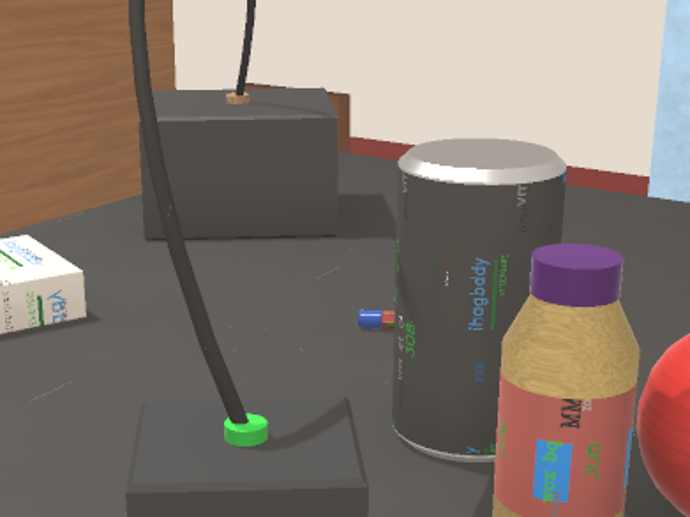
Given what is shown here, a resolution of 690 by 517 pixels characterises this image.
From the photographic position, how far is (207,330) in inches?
15.19

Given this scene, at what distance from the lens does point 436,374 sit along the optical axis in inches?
19.17

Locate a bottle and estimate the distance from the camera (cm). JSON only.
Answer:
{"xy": [565, 410], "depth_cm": 40.7}

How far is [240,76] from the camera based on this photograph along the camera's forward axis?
821 millimetres

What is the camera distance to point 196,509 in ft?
1.175

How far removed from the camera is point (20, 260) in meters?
0.668

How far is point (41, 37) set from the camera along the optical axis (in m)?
1.030

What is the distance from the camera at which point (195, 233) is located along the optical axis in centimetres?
80.4

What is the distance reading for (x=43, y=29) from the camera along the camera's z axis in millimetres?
1030
